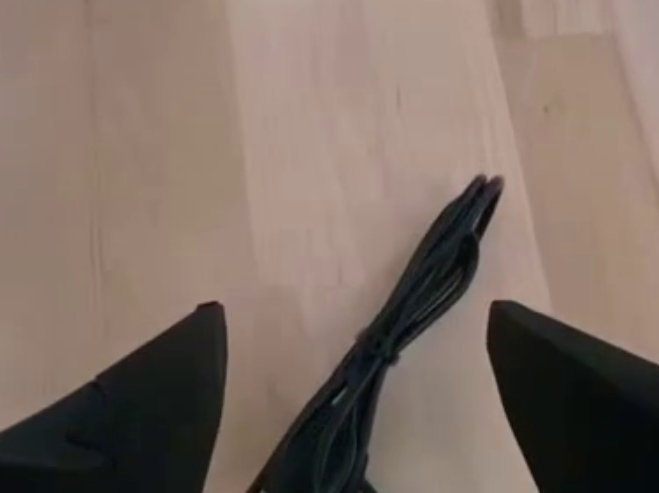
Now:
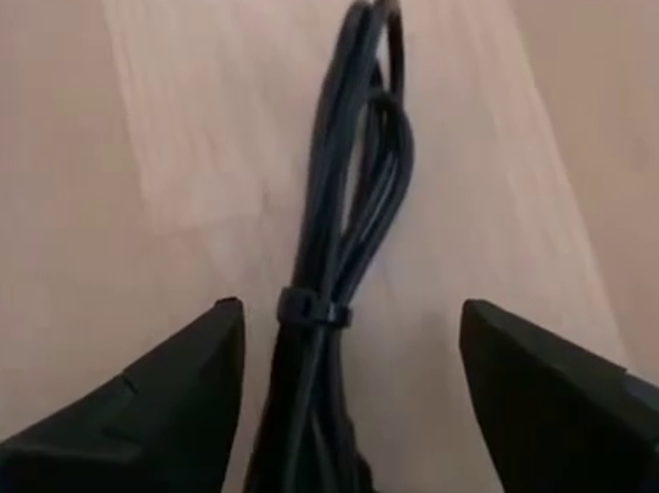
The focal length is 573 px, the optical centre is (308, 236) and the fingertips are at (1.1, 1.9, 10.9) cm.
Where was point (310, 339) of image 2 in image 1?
[370, 362]
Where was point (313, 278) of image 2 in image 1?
[387, 327]
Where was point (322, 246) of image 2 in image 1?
[399, 311]
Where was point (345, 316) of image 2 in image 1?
[394, 358]
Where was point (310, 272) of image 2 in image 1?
[386, 324]
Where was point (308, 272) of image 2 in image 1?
[385, 324]
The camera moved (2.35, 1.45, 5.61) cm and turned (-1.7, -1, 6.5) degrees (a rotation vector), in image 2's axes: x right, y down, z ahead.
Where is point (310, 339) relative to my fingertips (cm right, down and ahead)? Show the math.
In image 1: (370, 362)
Lens distortion: small
Without the rotation = (370, 362) rotated by (1.7, 1, -6.5) degrees = (393, 336)
Disparity in x = 393 − 310 = 83 px
Pixels from centre = 393 − 308 = 85 px
Depth = (focal length × move right − pixels from centre × move ahead) / disparity = (573 × 2.35 − 85 × 5.61) / 83 = (1346.55 − 476.85) / 83 = 869.7 / 83 = 10.5 cm
Right of the camera = (x − centre x) × depth / focal length = (310 − 308) × 10.5 / 573 = 0.0 cm
Down from the camera = (y − centre y) × depth / focal length = (339 − 236) × 10.5 / 573 = 1.9 cm
Offset = (right, down, depth) − fingertips = (0.0, 1.9, 10.5) − (1.1, 1.9, 10.9) = (-1.1, 0.0, -0.4) cm
Between the fingers? yes
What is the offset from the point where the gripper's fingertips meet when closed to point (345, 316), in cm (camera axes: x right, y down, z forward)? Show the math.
In image 1: (394, 358)
Lens distortion: small
Without the rotation = (394, 358) rotated by (1.7, 1, -6.5) degrees = (416, 330)
Disparity in x = 416 − 345 = 71 px
Pixels from centre = 416 − 308 = 108 px
Depth = (focal length × move right − pixels from centre × move ahead) / disparity = (573 × 2.35 − 108 × 5.61) / 71 = (1346.55 − 605.88) / 71 = 740.67 / 71 = 10.4 cm
Right of the camera = (x − centre x) × depth / focal length = (345 − 308) × 10.4 / 573 = 0.7 cm
Down from the camera = (y − centre y) × depth / focal length = (316 − 236) × 10.4 / 573 = 1.5 cm
Offset = (right, down, depth) − fingertips = (0.7, 1.5, 10.4) − (1.1, 1.9, 10.9) = (-0.4, -0.4, -0.5) cm
Between the fingers? yes
